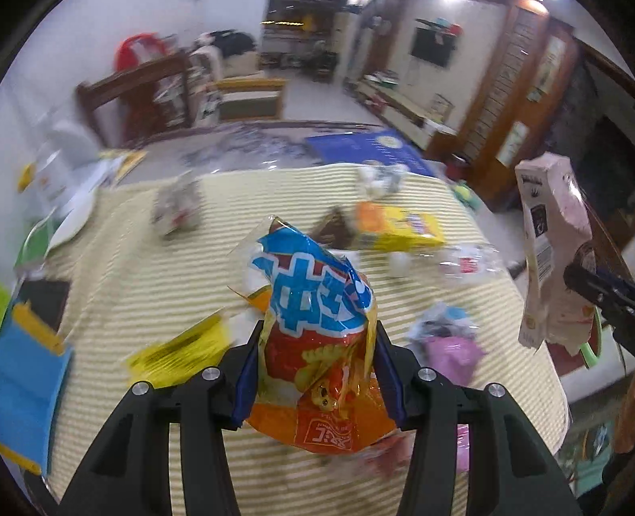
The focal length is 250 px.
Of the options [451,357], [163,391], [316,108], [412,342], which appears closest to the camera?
[163,391]

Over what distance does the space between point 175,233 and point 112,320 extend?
14.6 centimetres

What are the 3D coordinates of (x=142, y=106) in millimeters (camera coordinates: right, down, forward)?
(-551, -486, 518)

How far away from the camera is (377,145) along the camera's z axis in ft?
1.775

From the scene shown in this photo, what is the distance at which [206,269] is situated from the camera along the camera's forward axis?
0.904 ft

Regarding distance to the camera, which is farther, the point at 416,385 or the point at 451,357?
the point at 451,357

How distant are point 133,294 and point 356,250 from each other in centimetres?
29.3

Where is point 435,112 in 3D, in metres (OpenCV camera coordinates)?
(1.411, -1.776, 2.356)

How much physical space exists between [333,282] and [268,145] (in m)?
0.474

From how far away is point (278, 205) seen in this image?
36.3cm

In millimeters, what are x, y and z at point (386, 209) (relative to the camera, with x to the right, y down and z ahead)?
(98, -69, 339)

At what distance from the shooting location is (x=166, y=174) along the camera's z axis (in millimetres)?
387

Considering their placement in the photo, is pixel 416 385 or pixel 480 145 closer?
pixel 416 385

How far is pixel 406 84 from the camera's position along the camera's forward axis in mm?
2659

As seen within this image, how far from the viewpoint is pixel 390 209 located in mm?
341

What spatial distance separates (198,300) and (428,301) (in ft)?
0.927

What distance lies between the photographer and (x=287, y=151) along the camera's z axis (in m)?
0.481

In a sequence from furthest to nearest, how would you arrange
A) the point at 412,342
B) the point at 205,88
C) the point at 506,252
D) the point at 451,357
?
the point at 506,252 → the point at 205,88 → the point at 412,342 → the point at 451,357

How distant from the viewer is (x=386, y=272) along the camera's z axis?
12.36 inches

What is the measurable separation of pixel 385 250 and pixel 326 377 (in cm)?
26.0

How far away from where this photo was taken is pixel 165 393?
0.064 m

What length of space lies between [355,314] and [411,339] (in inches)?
7.80

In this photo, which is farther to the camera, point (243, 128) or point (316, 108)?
point (316, 108)
